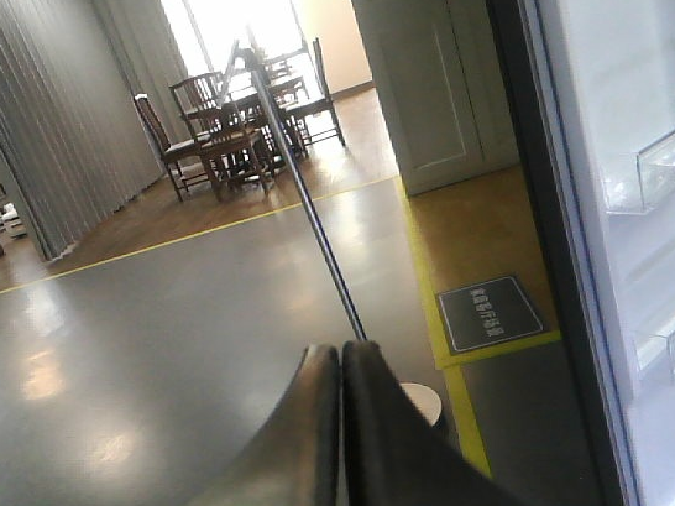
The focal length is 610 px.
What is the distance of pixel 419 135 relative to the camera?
3.609 metres

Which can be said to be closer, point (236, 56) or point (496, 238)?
point (236, 56)

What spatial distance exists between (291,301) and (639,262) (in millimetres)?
1973

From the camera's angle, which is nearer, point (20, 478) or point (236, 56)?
point (236, 56)

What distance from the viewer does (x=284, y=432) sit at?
8.5 centimetres

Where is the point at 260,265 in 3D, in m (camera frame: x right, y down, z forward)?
(-0.429, 0.069, 3.380)

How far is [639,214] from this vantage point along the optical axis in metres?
0.814

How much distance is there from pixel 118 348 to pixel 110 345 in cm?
8.7

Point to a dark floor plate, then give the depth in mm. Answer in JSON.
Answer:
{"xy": [490, 314], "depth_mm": 2079}

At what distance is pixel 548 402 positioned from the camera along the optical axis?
5.166ft

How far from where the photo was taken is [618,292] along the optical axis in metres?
0.870

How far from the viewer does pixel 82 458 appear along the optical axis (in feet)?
6.871

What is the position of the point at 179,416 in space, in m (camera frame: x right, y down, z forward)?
(-0.545, 0.564, 2.141)

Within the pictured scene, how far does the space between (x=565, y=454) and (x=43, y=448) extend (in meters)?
1.795

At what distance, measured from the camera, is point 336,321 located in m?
2.416

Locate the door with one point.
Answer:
(649, 213)

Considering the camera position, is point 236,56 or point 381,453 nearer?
point 381,453

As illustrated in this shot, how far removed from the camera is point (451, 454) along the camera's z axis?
79mm

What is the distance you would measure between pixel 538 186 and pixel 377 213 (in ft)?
8.917
